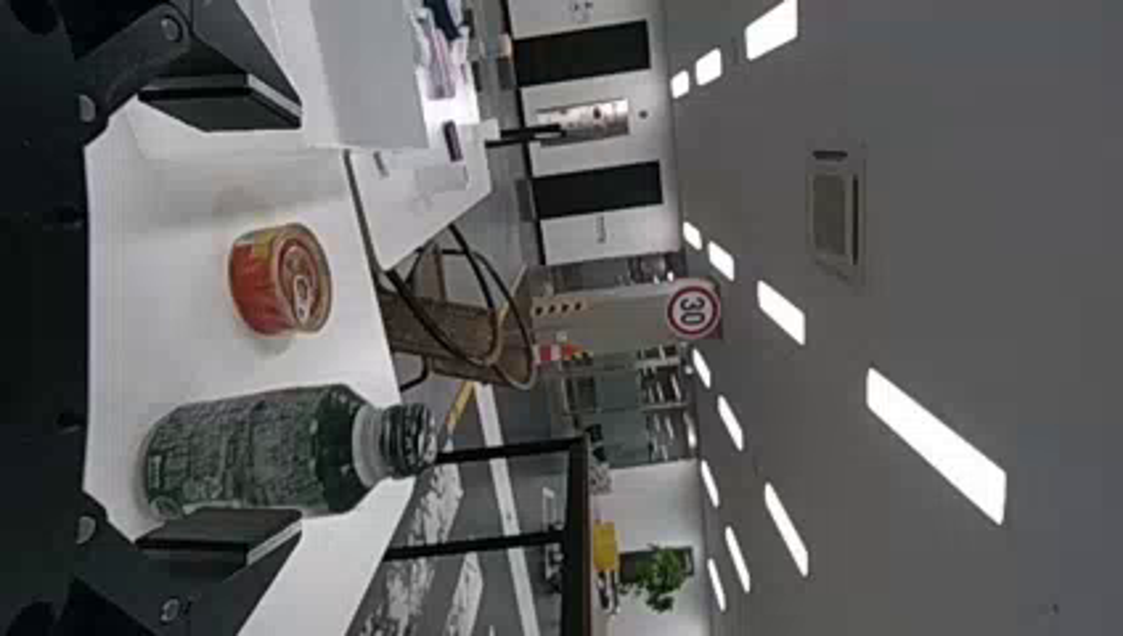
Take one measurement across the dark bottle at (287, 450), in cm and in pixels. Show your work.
Actual size ≈ 13.9 cm
Edges: (143, 453), (440, 448)
Apparent size = √((440 - 143)² + (453 - 448)²) = 297 px
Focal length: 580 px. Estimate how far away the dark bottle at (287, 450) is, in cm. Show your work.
Distance from the camera = focal length · actual size / apparent size = 580 · 13.9 / 297 = 27.1 cm
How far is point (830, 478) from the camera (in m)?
4.446
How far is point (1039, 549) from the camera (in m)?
2.303
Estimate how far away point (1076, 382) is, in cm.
203.1
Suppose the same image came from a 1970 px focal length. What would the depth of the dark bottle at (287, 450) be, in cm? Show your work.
Distance from the camera = focal length · actual size / apparent size = 1970 · 13.9 / 297 = 92.2 cm
